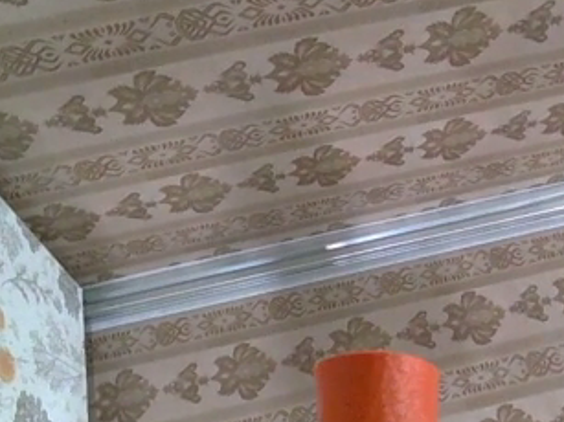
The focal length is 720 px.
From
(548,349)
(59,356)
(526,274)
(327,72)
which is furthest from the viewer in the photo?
(526,274)

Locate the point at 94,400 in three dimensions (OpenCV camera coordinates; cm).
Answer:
(-20.8, 21.4, 81.5)

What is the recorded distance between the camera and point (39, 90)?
607 millimetres

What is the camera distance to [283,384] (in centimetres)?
79.2

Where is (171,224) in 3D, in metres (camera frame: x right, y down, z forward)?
(-0.116, 0.016, 0.788)

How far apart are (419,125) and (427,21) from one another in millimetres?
134

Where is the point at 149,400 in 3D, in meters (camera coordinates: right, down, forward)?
(-0.146, 0.213, 0.807)

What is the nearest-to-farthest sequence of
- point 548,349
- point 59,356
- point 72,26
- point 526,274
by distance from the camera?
point 72,26 < point 59,356 < point 548,349 < point 526,274

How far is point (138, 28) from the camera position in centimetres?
57.2

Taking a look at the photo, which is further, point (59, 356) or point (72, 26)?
point (59, 356)

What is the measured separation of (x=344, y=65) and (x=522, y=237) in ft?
1.164

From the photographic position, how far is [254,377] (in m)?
0.804

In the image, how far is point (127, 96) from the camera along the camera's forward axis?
0.627m

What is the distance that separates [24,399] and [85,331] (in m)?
0.226

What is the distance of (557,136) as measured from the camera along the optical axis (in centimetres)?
77.0

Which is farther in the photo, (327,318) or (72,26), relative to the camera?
(327,318)

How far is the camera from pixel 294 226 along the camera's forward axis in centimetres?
83.1

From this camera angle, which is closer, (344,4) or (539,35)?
(344,4)

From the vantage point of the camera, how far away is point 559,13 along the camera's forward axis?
62.3 cm

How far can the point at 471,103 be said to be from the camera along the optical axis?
70.4 centimetres

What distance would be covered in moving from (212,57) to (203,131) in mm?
88

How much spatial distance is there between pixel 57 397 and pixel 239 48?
1.186 feet
